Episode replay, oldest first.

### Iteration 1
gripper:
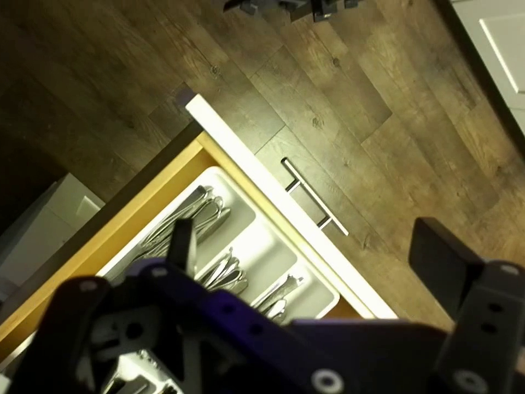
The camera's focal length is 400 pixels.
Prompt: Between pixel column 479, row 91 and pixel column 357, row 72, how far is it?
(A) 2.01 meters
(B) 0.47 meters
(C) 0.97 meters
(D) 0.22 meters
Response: B

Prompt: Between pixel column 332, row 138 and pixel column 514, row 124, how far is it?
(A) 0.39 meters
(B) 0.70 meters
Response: B

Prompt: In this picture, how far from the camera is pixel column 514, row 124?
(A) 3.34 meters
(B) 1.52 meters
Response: B

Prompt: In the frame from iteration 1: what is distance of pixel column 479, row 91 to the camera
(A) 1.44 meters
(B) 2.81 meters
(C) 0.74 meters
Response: A

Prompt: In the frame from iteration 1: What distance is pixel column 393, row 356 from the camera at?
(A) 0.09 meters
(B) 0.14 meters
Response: A


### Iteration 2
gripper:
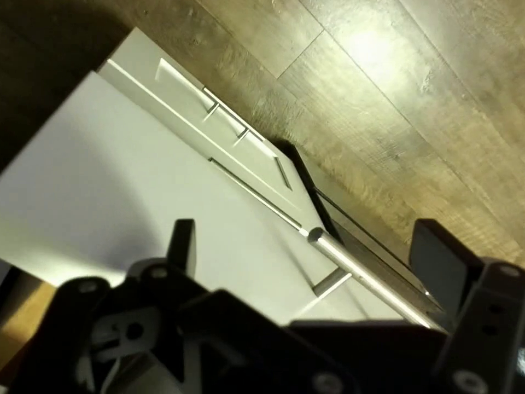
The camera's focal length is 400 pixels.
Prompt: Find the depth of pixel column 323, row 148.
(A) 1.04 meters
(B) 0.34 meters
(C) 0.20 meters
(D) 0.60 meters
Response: A

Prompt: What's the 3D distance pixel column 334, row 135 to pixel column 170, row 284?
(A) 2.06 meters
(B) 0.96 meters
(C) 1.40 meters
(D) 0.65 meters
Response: B

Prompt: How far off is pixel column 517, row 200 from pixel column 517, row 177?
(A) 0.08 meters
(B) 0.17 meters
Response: A

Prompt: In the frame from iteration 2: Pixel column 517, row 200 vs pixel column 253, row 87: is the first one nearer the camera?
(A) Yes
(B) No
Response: B

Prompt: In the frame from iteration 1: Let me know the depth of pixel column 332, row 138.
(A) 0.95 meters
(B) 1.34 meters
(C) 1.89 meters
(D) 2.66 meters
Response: B

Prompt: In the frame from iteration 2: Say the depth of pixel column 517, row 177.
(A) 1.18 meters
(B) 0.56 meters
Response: A

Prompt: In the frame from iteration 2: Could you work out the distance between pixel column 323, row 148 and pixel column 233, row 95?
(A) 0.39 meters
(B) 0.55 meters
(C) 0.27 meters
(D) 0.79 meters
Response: C

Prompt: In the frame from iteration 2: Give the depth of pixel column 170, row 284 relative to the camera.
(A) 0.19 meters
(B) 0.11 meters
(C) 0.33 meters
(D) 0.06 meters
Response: B

